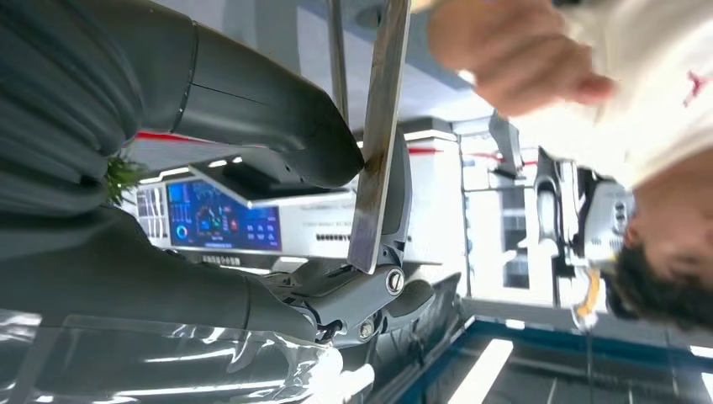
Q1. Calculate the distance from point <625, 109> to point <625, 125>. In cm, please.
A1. 2.7 cm

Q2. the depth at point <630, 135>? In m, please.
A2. 0.585 m

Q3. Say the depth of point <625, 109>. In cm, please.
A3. 56.2 cm

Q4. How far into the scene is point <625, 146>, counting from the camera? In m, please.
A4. 0.599 m

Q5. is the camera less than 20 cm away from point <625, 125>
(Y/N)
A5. N

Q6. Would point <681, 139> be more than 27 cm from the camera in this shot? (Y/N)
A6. Y

